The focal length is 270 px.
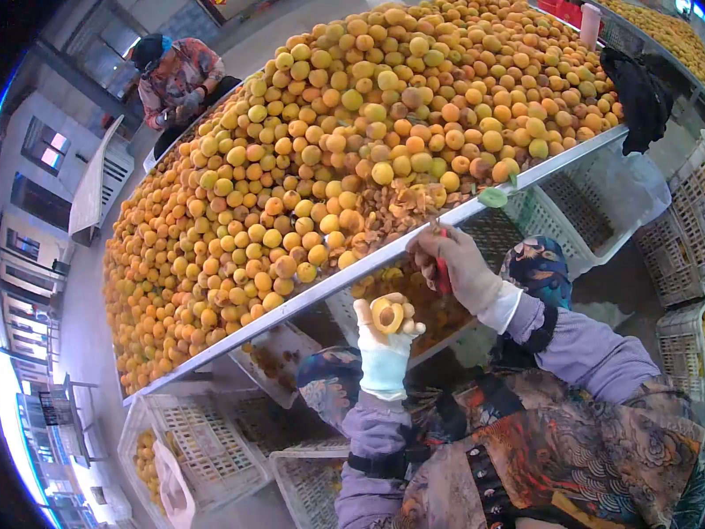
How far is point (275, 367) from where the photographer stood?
3.109ft

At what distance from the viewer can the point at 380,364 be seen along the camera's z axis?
341 millimetres

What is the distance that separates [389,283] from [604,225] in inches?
32.47

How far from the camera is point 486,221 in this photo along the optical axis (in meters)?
0.830

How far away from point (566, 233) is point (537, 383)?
1.378 feet

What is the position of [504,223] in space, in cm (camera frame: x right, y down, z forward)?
(50.7, -14.1, 79.9)

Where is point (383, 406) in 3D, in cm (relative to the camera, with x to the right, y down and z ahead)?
(3.9, 18.9, 32.4)

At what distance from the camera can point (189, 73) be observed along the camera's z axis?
0.896 m

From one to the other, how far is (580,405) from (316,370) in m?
0.388

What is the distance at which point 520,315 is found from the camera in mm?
276

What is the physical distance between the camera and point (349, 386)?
1.356 feet

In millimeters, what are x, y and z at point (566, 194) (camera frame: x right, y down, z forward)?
(768, -265, 729)

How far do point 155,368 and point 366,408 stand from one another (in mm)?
620

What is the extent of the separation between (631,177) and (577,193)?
0.295 meters

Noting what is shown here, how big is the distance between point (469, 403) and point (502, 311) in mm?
159

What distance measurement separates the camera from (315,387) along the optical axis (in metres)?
0.401

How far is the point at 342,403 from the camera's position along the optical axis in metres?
0.399

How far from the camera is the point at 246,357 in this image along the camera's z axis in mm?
1012
